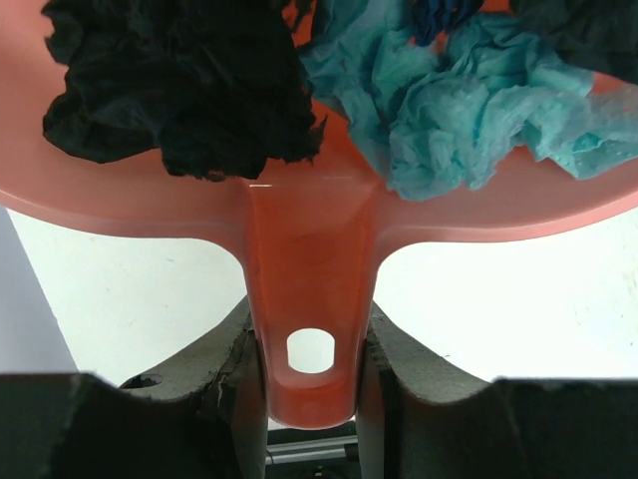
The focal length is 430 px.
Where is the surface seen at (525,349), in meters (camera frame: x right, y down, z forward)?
(0.198, 0.105, 0.411)

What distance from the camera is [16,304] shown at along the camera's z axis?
50.4 cm

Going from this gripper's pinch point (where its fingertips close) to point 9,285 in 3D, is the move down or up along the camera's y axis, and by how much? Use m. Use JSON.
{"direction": "down", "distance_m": 0.034}

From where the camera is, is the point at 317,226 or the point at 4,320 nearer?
the point at 317,226

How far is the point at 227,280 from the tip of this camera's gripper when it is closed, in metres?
0.320

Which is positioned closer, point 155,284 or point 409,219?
point 409,219

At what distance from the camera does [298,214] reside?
95 mm

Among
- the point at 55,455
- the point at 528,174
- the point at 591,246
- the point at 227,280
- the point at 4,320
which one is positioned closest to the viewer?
the point at 55,455

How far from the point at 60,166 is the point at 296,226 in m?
0.056

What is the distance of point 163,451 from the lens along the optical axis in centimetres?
4.8

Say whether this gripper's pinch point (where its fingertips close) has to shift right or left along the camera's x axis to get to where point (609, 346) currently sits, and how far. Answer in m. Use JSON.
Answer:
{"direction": "right", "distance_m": 0.270}

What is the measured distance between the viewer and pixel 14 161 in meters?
0.096

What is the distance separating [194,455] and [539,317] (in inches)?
16.22

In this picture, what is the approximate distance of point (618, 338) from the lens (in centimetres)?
39.2

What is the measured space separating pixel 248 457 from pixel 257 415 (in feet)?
0.043

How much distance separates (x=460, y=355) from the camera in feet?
1.396

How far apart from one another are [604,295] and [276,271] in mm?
393

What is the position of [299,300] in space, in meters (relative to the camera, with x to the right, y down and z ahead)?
(-0.005, 0.014, 0.101)

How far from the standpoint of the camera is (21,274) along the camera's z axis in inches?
19.82

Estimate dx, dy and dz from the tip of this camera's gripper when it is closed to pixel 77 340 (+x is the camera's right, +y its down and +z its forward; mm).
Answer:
(-289, 102, 365)

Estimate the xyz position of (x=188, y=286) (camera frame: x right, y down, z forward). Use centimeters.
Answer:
(-14.0, 5.1, 46.5)

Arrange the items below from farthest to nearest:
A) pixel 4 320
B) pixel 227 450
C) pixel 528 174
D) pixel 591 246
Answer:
pixel 4 320, pixel 591 246, pixel 528 174, pixel 227 450

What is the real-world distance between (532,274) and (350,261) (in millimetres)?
351

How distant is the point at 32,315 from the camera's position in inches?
20.17

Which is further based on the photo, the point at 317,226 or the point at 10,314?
the point at 10,314

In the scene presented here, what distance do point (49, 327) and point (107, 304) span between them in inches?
3.75

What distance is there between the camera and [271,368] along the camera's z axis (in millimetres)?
110
